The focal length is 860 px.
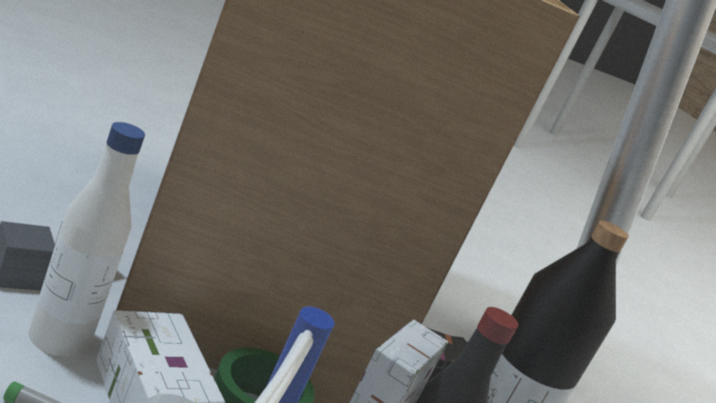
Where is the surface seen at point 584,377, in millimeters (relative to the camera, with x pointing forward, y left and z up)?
(1227, -324, -252)

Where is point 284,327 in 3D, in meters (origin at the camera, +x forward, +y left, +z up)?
(0.877, 0.075, -0.129)

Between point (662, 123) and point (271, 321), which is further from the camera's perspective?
point (662, 123)

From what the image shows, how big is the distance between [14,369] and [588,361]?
534 millimetres

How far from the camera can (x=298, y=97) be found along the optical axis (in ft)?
2.567

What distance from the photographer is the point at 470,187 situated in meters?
0.819

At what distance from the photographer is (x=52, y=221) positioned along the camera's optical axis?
1024 mm

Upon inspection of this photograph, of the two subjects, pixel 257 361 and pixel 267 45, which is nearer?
pixel 267 45

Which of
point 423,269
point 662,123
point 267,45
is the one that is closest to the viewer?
point 267,45

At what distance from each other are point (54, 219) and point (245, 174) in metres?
0.342

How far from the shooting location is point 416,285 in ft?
2.819

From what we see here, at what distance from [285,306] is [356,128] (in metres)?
0.202

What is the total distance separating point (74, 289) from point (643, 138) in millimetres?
693

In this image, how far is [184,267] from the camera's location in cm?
84.9

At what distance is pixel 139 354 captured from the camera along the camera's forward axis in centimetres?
76.6

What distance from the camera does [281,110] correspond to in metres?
0.787

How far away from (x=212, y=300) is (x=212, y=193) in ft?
0.380

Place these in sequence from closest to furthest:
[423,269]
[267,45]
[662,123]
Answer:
[267,45]
[423,269]
[662,123]

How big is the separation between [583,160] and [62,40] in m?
1.499

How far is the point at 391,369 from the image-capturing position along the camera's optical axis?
0.708m

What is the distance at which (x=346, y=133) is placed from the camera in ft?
2.614

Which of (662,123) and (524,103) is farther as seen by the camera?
(662,123)

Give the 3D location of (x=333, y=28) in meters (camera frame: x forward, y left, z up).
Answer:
(0.758, 0.022, 0.153)
